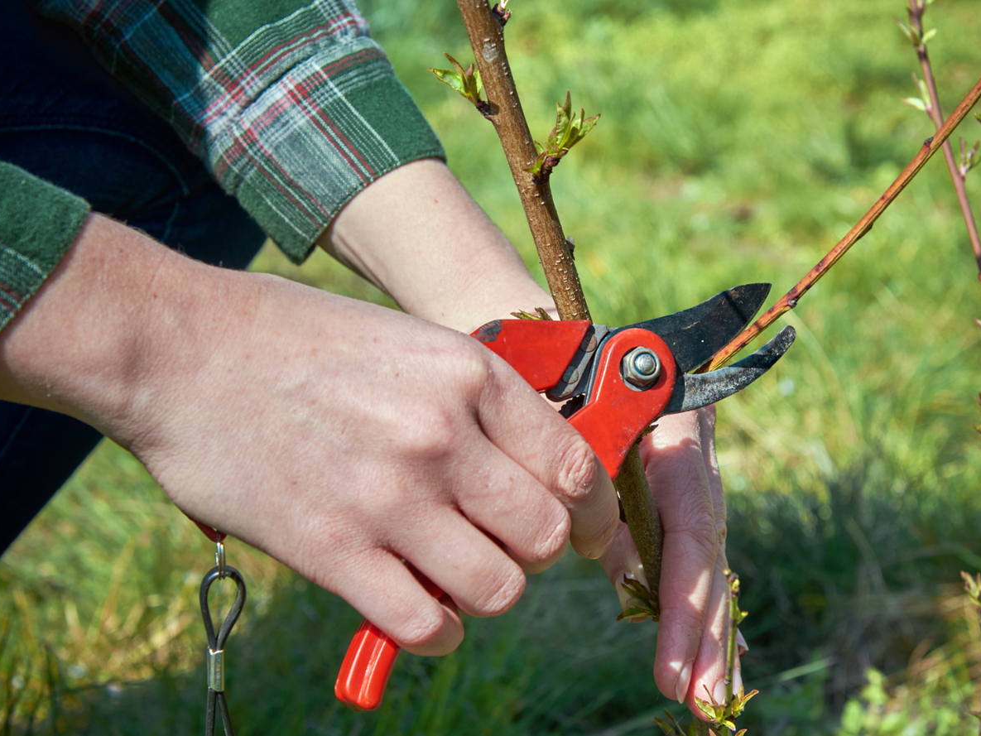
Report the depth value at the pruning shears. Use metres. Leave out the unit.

0.357

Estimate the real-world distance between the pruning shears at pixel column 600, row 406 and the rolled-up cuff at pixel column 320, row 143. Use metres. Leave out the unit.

0.164

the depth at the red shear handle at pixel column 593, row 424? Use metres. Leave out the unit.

0.355

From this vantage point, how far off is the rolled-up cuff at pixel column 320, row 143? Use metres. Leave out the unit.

0.433

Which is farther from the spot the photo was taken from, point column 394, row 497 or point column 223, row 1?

point column 223, row 1

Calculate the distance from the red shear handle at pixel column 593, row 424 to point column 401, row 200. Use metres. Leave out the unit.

0.133

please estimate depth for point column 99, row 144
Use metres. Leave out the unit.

0.455

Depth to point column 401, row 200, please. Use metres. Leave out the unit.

0.431

